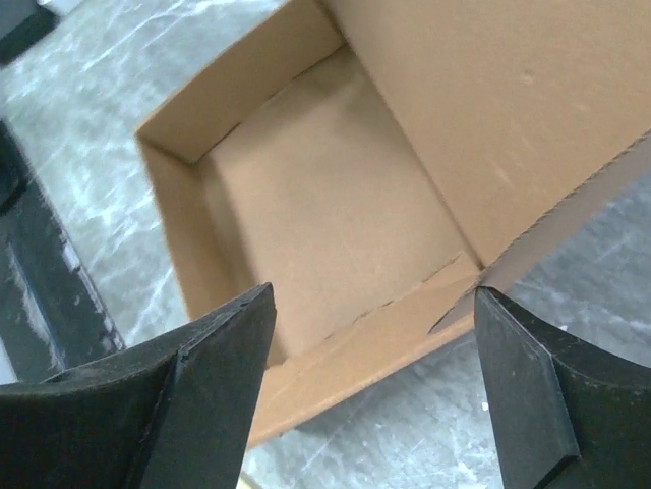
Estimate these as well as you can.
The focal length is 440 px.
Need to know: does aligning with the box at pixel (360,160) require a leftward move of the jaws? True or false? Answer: True
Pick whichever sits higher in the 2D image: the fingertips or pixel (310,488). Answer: The fingertips
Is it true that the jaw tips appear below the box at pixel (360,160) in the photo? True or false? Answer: True
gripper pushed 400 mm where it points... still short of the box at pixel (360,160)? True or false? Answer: False
